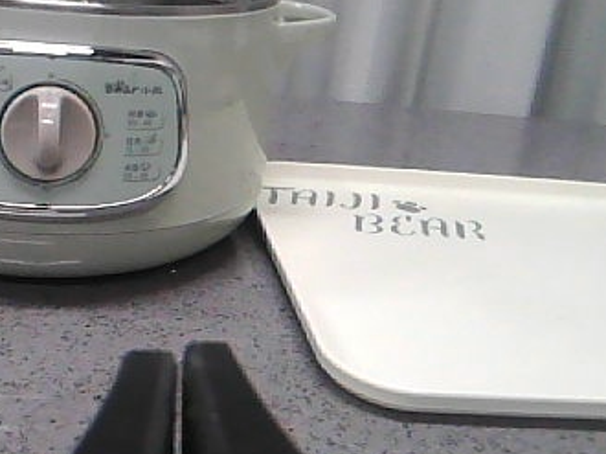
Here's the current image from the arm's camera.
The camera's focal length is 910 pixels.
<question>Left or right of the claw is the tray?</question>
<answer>Right</answer>
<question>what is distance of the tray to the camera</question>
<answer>44.1 centimeters</answer>
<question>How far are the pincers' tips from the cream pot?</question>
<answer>25.0 centimeters</answer>
